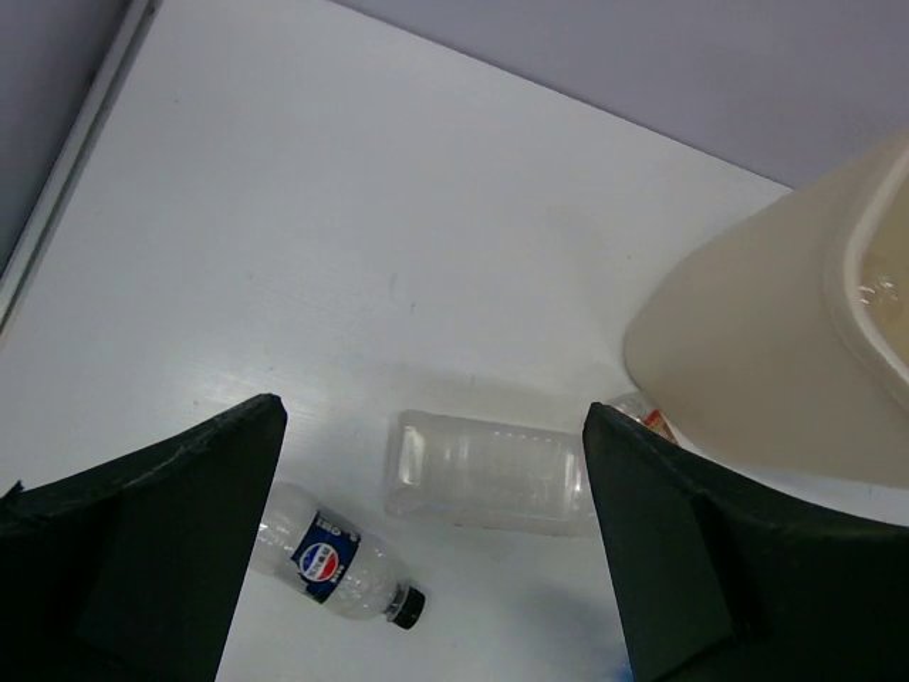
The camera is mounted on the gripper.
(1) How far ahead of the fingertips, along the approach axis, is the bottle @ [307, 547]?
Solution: 0.060 meters.
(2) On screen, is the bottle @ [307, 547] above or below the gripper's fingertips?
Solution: The bottle @ [307, 547] appears below the gripper's fingertips in the shot.
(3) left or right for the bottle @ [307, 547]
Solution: Left, judging by the image.
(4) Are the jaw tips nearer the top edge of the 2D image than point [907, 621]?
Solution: Yes.
